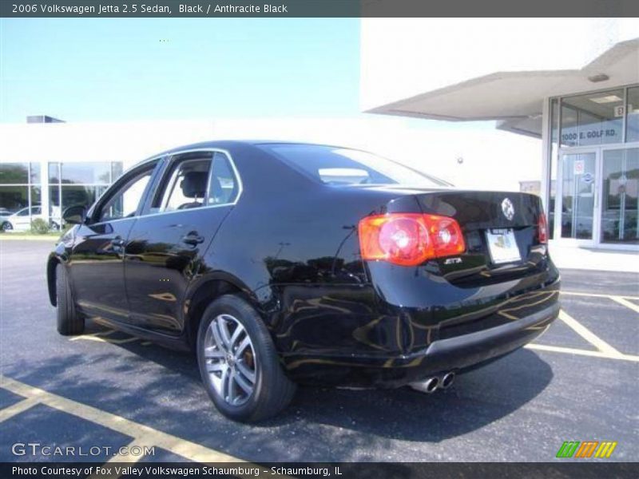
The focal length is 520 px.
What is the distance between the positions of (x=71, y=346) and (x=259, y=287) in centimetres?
277

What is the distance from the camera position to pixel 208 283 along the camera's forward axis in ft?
10.2

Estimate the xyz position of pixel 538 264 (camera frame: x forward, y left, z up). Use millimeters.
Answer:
(3115, -1324, -152)

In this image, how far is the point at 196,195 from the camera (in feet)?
11.6

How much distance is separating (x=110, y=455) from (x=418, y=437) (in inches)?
64.0

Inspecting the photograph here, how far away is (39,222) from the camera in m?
23.1

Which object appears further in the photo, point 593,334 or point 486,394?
point 593,334

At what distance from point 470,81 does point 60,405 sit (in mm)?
10272

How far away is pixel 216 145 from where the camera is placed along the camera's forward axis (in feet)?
11.3

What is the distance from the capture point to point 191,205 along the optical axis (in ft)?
11.6

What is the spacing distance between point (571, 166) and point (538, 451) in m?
12.2

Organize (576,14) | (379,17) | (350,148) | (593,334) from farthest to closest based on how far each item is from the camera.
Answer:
1. (379,17)
2. (576,14)
3. (593,334)
4. (350,148)

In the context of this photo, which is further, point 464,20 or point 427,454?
point 464,20

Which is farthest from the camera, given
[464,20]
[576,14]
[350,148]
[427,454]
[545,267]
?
[464,20]

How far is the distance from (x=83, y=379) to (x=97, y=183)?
22937mm

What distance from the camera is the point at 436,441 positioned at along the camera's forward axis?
9.07 feet

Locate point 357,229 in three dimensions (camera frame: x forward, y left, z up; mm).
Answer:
(2473, -182, 48)

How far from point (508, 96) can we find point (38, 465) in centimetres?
1296

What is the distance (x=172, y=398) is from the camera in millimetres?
3389

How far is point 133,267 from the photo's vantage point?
3703 millimetres

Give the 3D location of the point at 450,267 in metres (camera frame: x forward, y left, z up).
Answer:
(2.51, -0.64, -0.13)

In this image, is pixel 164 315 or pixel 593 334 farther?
pixel 593 334

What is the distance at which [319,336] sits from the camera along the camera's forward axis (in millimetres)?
2553
